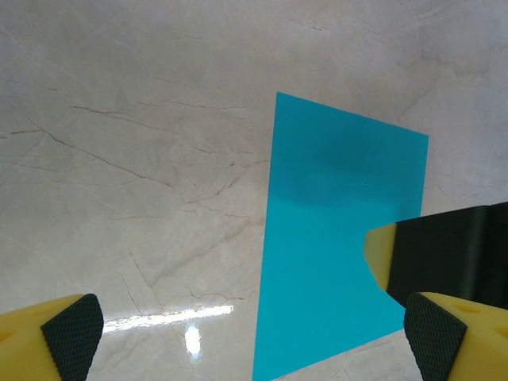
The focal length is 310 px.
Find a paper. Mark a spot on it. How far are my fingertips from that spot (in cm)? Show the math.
Where the fingertips would meet: at (252, 309), depth ≈ 9.3 cm
Paper: at (348, 171), depth ≈ 23.6 cm
Ahead = object depth − fingertip depth = 23.6 − 9.3 = 14.3 cm
Right of the fingertips ≈ 7.4 cm
Down from the fingertips ≈ -5.1 cm
Total distance = √(ahead² + right² + down²) = √(14.3² + 7.4² + (-5.1)²) = 16.9 cm
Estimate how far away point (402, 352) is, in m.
0.31
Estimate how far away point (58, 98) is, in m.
0.13
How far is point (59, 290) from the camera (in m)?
0.13
